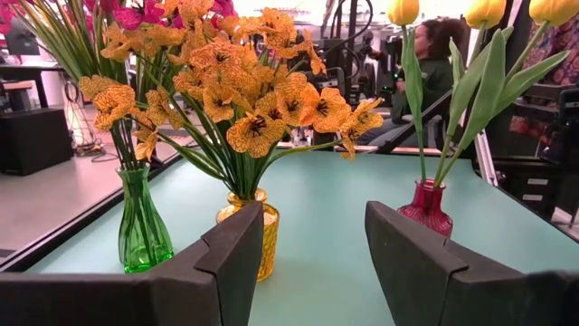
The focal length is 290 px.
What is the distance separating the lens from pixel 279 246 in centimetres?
41.2

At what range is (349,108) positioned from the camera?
0.657 ft

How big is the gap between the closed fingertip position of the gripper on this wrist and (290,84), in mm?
129

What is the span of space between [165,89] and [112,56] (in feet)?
0.156

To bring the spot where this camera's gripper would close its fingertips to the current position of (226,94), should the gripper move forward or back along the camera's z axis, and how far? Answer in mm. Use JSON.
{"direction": "forward", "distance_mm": 115}

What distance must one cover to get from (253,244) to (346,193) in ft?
1.677

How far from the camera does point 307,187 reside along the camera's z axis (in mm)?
600

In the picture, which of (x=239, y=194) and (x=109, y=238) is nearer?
(x=239, y=194)

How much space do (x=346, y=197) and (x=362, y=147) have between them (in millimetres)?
328

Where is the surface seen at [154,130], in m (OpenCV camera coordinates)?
(-0.114, -0.029, 0.242)

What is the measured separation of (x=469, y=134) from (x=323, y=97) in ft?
0.560

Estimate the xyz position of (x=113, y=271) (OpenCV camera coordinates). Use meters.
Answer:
(-0.218, 0.130, 0.355)

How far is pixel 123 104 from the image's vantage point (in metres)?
0.200

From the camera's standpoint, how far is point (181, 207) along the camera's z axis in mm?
507

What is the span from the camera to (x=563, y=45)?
226.2 centimetres

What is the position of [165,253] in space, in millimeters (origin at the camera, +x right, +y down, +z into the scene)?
(-161, 112, 371)

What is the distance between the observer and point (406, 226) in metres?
0.082

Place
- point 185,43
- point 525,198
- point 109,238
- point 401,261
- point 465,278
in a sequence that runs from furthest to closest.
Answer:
point 525,198, point 109,238, point 185,43, point 401,261, point 465,278

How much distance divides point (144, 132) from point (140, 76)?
0.064 metres

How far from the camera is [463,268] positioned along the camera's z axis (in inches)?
2.37

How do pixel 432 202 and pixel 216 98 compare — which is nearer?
pixel 216 98

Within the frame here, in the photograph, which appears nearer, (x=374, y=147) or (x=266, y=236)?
(x=266, y=236)

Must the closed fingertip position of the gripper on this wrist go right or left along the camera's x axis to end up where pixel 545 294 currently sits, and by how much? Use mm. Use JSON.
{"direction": "right", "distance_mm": 26}

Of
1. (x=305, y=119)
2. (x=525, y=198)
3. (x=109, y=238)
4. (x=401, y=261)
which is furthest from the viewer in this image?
(x=525, y=198)

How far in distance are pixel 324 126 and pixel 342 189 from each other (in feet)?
1.338

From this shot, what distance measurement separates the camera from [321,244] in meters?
0.419

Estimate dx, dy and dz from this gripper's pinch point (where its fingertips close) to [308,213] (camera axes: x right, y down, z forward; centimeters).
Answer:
(2.0, 6.3, 39.4)
